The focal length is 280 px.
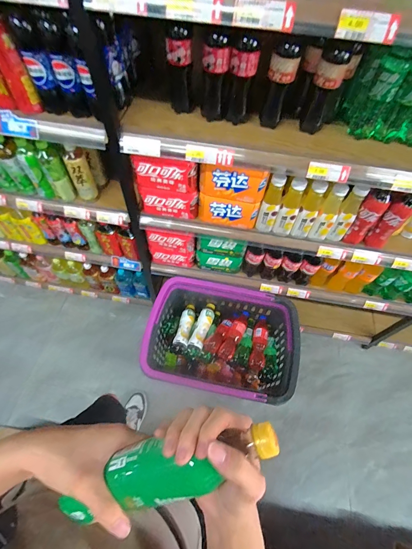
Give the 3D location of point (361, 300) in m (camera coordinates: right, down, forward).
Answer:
(0.664, 0.112, 1.195)

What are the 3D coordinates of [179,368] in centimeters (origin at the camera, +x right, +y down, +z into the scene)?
(-12.4, 44.1, 132.0)

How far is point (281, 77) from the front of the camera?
24.46 inches

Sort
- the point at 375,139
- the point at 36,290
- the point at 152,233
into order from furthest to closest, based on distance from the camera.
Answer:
the point at 36,290 > the point at 152,233 > the point at 375,139

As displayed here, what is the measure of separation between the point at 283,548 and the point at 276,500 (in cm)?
16.1

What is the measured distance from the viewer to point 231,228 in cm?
94.8

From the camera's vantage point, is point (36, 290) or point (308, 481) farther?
point (36, 290)

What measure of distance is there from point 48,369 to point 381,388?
179.7 cm

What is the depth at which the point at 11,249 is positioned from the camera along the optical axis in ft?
4.192

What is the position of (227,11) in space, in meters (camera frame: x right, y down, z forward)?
(0.035, -0.429, 0.456)

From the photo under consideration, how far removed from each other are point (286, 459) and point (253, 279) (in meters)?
0.907

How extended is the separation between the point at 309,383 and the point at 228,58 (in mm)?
1463

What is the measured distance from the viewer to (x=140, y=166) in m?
0.790

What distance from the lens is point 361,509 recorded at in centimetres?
130.0

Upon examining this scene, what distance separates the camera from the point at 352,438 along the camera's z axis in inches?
54.52

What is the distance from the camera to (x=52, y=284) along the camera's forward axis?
1.567 meters

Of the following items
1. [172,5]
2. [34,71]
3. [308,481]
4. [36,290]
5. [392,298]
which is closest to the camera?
[172,5]

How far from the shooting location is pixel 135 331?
5.063 ft

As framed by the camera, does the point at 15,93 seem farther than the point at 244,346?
No

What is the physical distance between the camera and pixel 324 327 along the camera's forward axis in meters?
1.555

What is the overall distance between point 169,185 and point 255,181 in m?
0.252

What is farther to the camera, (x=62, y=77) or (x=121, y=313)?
(x=121, y=313)

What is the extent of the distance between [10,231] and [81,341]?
2.274 ft
